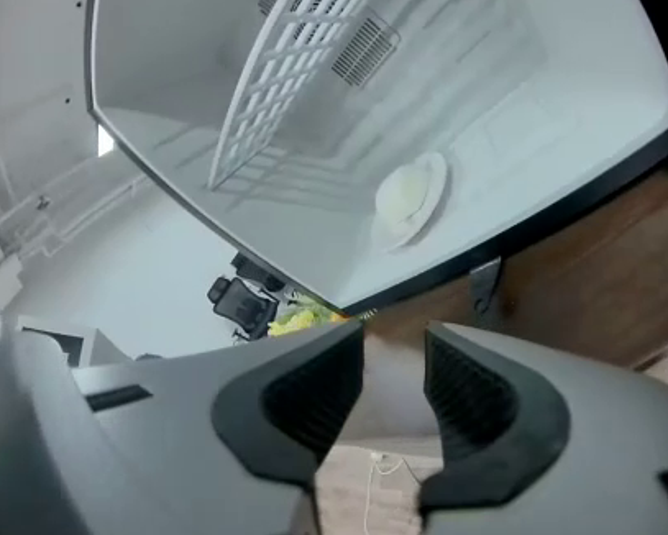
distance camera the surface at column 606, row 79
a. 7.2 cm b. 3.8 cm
a.

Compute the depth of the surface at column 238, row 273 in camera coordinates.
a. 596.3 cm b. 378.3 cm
b.

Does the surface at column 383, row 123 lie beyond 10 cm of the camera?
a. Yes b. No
a.

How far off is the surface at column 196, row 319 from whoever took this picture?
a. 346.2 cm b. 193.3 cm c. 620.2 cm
a.

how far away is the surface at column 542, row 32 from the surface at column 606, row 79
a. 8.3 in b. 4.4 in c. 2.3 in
b.

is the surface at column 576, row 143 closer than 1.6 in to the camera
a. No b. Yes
a.

